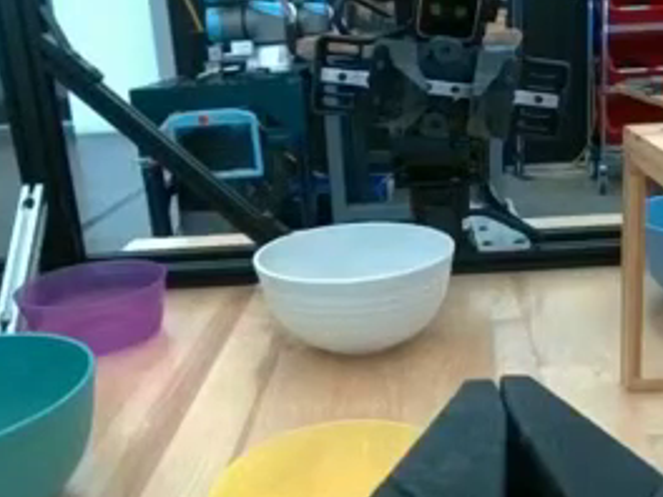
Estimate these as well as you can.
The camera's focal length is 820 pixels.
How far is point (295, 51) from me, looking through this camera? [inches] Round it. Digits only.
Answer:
112
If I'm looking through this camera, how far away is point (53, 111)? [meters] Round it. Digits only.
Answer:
0.75
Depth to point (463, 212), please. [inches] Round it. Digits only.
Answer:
29
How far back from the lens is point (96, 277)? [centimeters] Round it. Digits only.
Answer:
72
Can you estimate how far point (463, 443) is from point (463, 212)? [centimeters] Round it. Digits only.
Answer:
67
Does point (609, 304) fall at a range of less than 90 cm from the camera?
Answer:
Yep.
